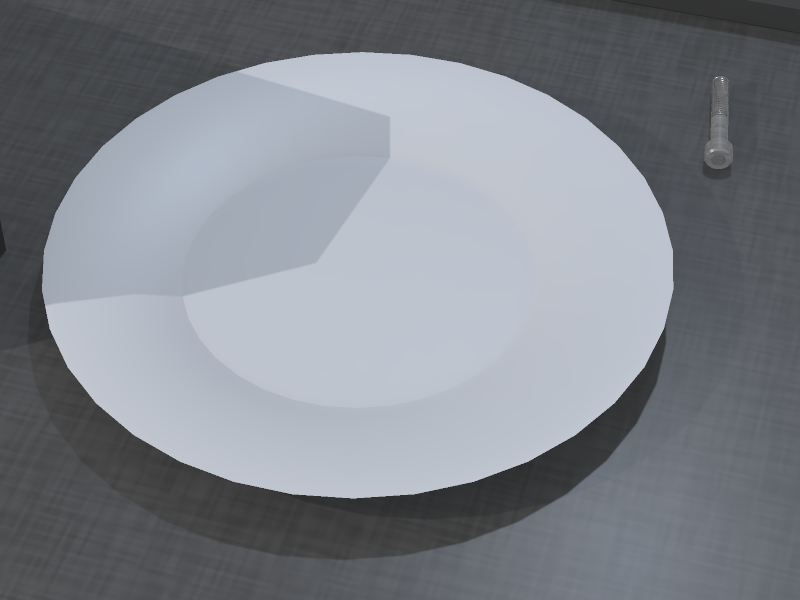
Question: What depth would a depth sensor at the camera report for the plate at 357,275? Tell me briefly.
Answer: Seen from the camera, the plate at 357,275 lies at a depth of 618 millimeters.

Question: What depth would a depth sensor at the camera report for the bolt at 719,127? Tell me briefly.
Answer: Seen from the camera, the bolt at 719,127 lies at a depth of 662 millimeters.

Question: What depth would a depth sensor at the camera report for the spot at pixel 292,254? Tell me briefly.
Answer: Seen from the camera, the spot at pixel 292,254 lies at a depth of 625 millimeters.

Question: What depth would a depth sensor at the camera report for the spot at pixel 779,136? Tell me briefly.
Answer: Seen from the camera, the spot at pixel 779,136 lies at a depth of 670 millimeters.

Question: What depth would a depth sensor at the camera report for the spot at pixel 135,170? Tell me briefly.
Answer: Seen from the camera, the spot at pixel 135,170 lies at a depth of 640 millimeters.

